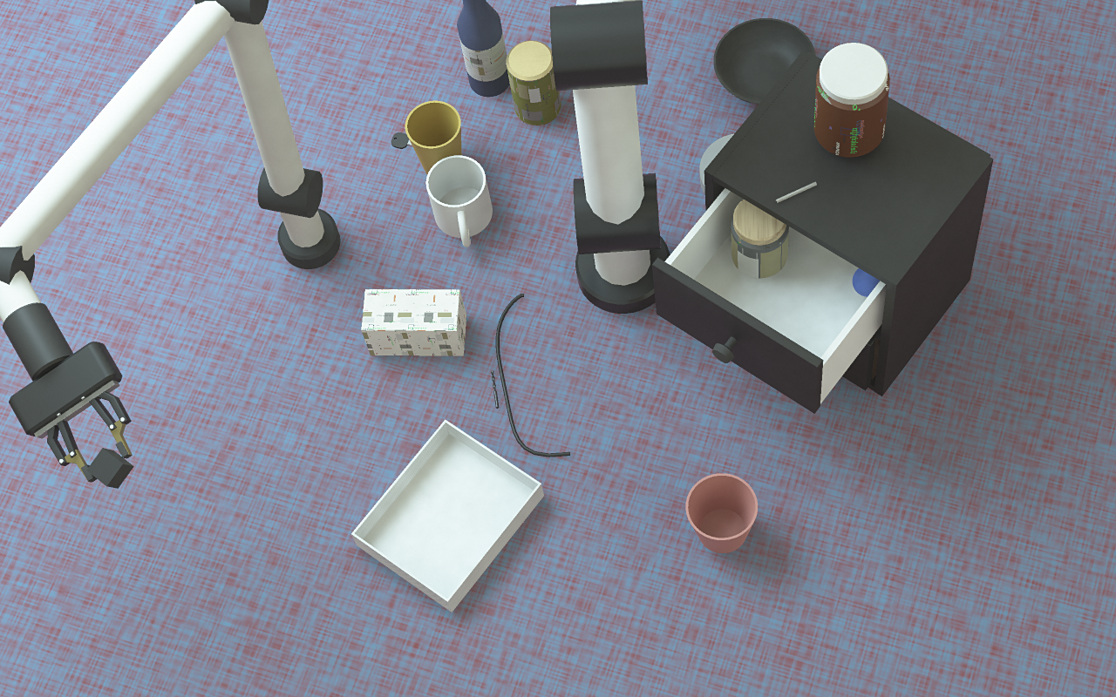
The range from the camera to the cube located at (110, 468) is 7.7ft.
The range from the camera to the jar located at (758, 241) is 8.4ft.
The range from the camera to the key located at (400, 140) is 9.8ft.
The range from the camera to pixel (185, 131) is 9.9ft.
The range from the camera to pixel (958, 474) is 8.8ft.
